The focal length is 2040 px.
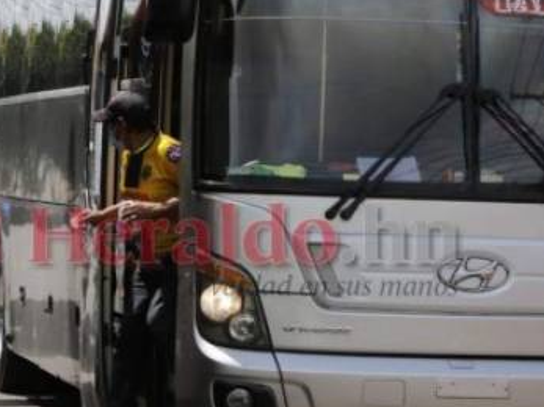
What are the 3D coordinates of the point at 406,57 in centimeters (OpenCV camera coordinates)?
(60, -65, 906)

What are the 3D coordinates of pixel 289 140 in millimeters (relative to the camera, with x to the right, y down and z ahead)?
(76, -279, 8983)

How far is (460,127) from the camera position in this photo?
9.03 meters

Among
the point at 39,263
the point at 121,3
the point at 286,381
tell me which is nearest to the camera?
the point at 286,381

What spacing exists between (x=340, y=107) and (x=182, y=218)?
2.88 feet

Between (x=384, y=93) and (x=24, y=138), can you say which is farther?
(x=24, y=138)

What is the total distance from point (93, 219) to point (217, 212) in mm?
1329

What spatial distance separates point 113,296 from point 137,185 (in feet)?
2.75

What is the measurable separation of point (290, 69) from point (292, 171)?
1.51 feet

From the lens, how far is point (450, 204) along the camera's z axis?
893 cm

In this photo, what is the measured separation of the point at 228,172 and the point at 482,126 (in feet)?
3.75

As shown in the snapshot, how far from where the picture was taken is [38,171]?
43.5ft

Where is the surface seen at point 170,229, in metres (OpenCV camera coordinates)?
(-0.47, 0.12, 9.47)

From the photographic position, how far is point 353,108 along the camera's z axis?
9015 mm

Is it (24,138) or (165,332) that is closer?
(165,332)

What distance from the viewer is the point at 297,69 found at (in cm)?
902

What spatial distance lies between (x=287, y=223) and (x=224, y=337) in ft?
1.86

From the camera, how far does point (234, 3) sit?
9.06 m

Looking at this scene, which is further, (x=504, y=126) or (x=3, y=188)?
(x=3, y=188)

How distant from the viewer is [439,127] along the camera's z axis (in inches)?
355

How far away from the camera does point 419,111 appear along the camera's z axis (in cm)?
902

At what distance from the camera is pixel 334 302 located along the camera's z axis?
29.0 ft

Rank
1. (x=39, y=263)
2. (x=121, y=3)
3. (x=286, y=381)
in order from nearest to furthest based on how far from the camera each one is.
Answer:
(x=286, y=381), (x=121, y=3), (x=39, y=263)
